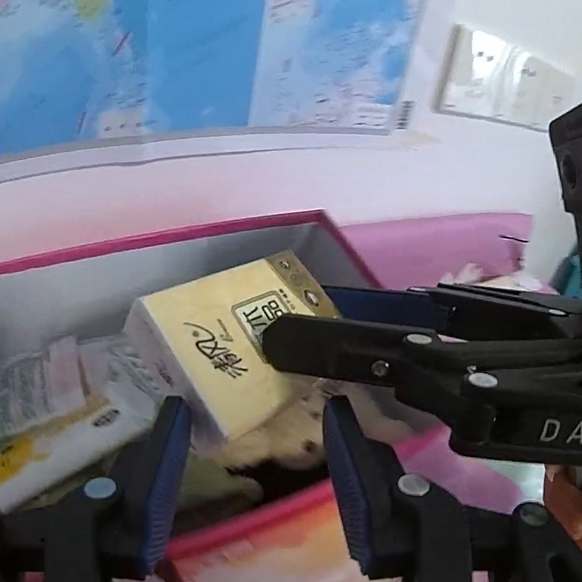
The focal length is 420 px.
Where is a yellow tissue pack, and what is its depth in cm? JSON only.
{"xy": [199, 332], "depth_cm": 13.2}
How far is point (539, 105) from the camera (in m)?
0.359
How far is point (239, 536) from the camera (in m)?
0.179
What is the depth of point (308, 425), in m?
0.210
